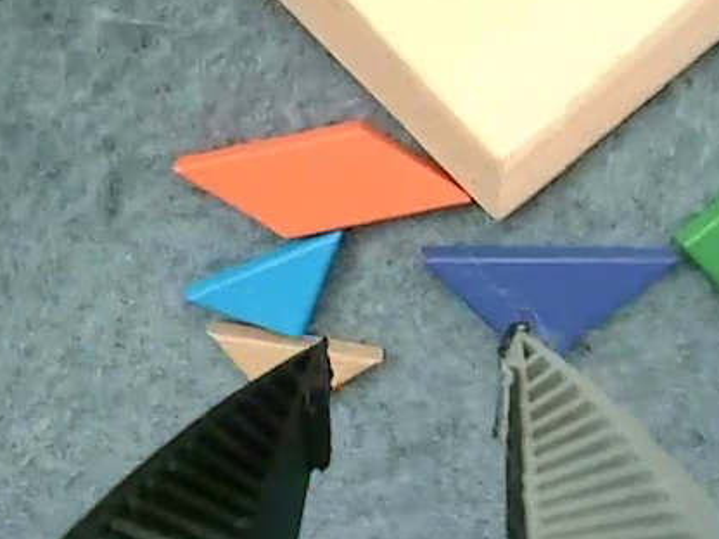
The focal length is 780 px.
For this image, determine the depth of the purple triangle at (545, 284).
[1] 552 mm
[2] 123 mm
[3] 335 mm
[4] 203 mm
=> 4
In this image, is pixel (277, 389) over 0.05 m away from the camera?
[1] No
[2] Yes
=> 2
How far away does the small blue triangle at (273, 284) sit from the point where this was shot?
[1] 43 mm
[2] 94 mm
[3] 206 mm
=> 3
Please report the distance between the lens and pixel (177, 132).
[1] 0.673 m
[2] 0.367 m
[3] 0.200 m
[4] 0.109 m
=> 3
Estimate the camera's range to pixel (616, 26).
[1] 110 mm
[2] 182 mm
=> 2
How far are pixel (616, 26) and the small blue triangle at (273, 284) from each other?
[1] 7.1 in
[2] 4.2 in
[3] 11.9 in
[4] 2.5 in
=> 2
